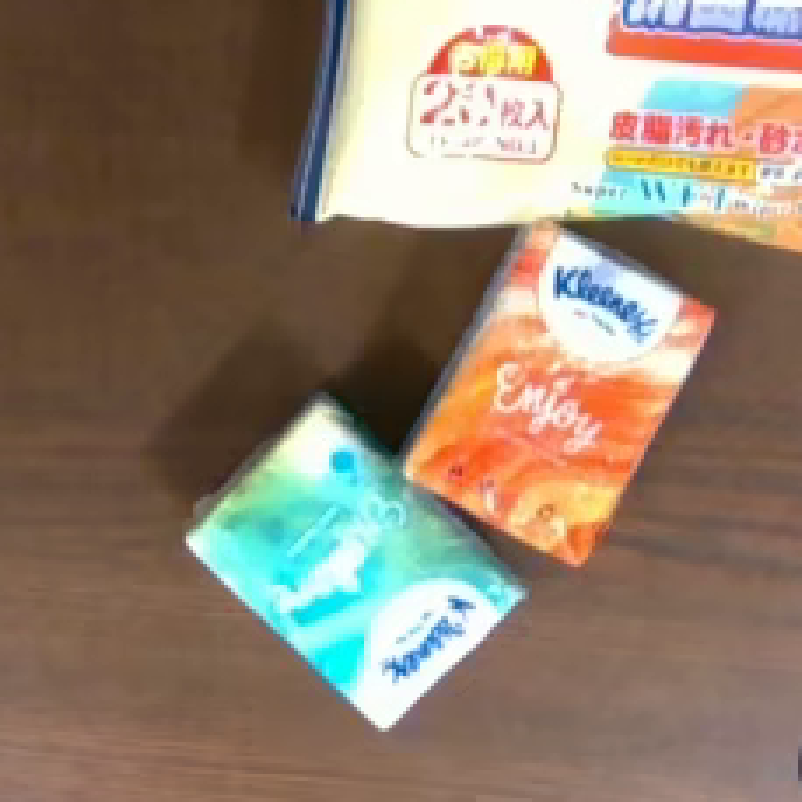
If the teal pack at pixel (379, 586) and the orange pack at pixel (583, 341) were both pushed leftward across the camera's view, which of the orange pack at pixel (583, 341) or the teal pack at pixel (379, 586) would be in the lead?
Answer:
the teal pack
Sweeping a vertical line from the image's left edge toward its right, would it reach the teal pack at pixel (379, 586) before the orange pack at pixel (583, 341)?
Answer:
yes
